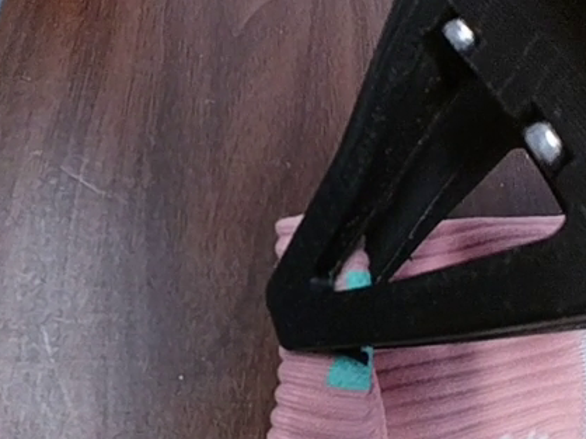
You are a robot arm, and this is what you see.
What's the camera depth reading for the spot at (x=201, y=300) (inches)? -> I'd say 4.4 inches.
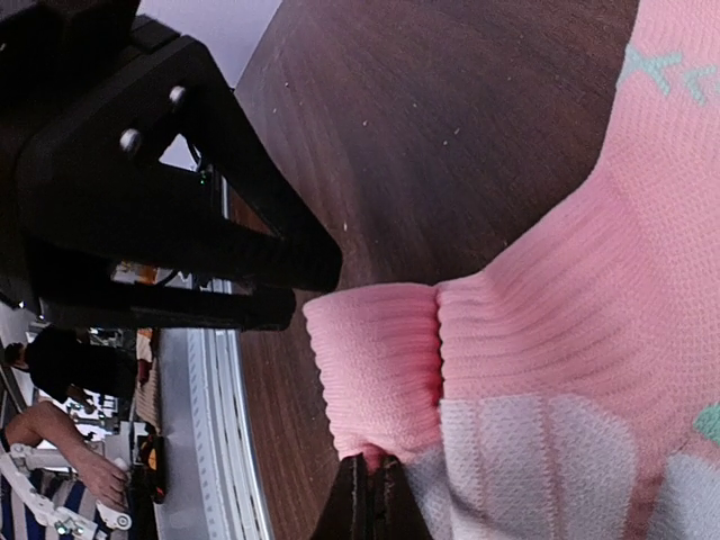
What's the camera depth reading for the spot at (x=449, y=19) (inches)? -> I'd say 5.1 inches.
